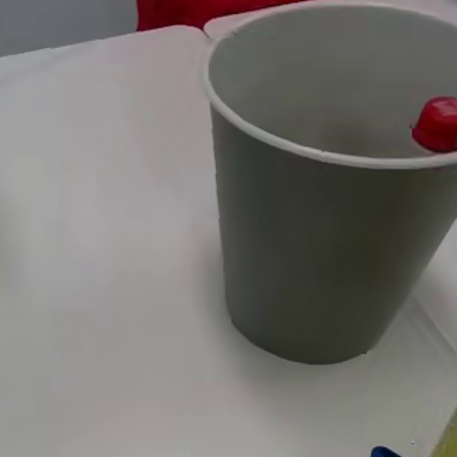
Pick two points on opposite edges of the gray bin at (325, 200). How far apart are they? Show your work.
Real span ≈ 27.8 cm
Edge pixels: (353, 4), (353, 356)
Span in pixels = 356 - 4 = 352 px
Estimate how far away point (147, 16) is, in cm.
104.2
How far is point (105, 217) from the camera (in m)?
0.612
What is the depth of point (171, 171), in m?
0.662
